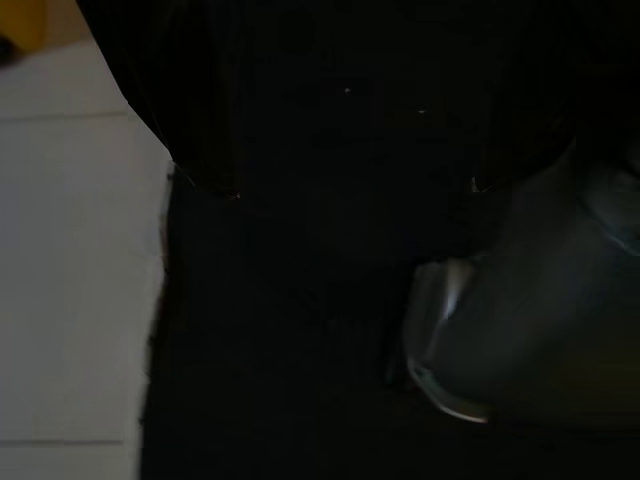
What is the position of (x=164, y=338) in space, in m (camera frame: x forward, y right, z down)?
(0.529, -0.210, 0.123)

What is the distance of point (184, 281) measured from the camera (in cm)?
54.8

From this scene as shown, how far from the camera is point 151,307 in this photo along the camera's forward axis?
21.30 inches

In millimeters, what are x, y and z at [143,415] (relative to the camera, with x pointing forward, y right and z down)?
(502, -227, 216)

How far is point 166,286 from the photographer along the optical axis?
1.798ft

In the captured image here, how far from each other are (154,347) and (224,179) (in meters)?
0.493

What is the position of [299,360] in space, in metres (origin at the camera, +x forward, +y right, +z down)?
(0.516, -0.028, 0.148)

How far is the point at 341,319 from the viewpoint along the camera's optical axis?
20.71 inches

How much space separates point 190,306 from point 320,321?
0.585 feet

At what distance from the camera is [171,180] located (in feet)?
1.983

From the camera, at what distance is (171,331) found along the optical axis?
20.88 inches

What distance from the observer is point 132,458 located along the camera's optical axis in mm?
490

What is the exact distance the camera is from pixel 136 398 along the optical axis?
50.8 centimetres

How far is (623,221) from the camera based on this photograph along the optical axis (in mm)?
121
